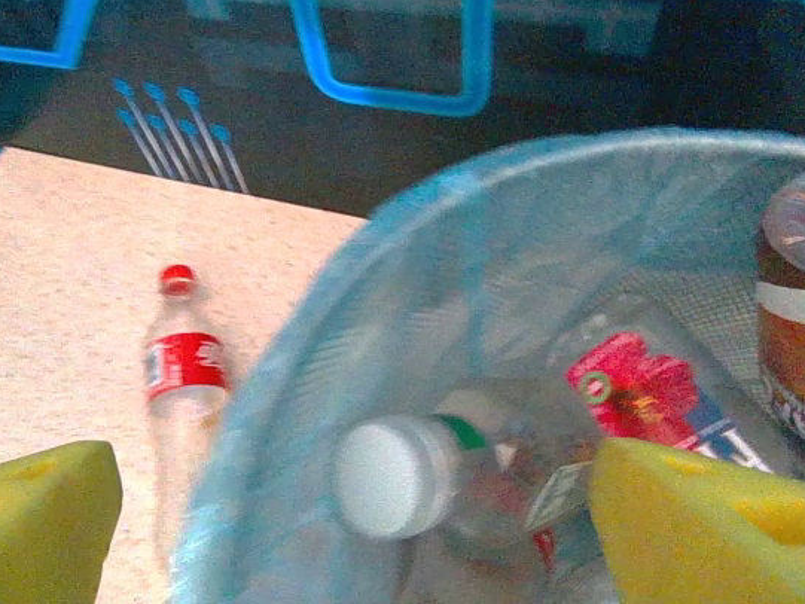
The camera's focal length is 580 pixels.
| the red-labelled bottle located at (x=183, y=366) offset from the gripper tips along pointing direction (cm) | 27.8 |
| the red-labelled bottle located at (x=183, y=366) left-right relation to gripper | left |
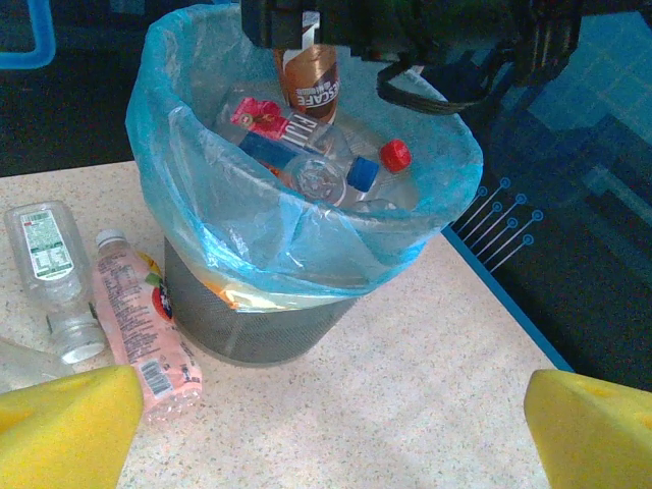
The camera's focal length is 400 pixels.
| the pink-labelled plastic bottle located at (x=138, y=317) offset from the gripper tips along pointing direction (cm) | 23.0 |
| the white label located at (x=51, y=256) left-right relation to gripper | left |
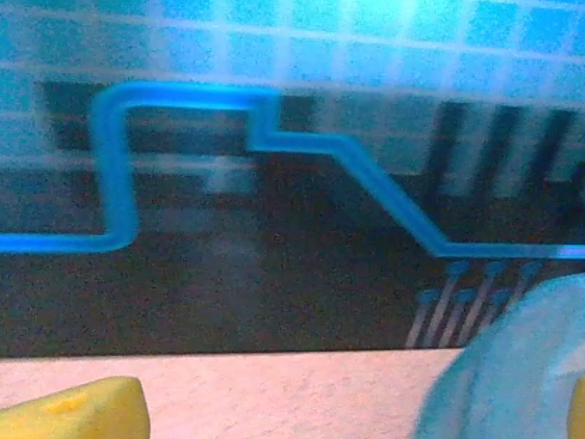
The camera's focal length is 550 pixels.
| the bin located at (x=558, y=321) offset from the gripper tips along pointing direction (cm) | 15.3 |
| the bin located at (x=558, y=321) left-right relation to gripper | right |
